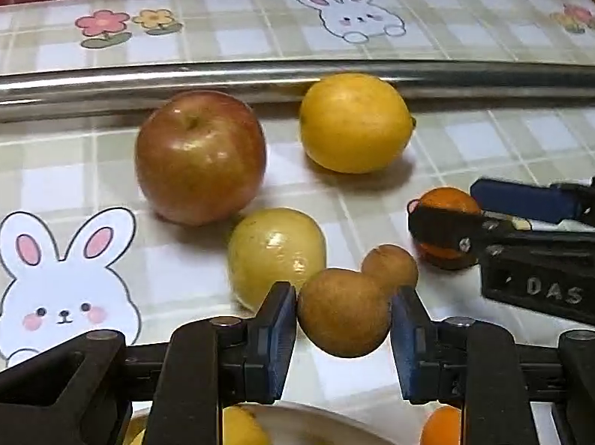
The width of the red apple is 6.1 cm.
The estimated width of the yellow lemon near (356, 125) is 6.3 cm.
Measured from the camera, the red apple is 24.4 cm away.
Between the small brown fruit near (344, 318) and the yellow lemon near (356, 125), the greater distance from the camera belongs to the yellow lemon.
